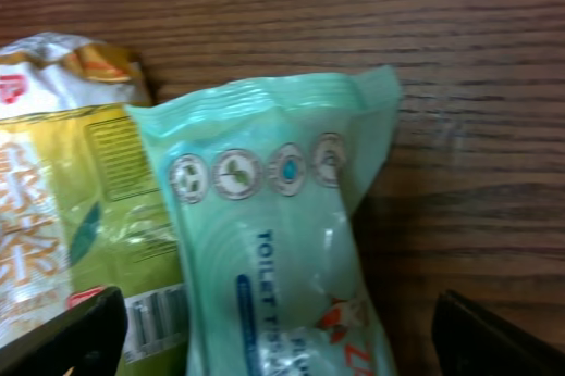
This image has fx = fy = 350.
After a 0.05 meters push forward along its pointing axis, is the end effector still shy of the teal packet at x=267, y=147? No
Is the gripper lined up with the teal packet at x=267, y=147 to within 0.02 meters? No
